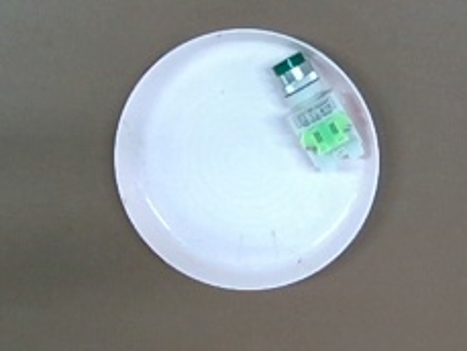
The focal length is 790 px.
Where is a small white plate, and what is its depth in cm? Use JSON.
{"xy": [221, 192], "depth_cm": 57.1}
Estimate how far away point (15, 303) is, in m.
0.590
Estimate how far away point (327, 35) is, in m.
0.554
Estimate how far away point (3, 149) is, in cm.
57.3
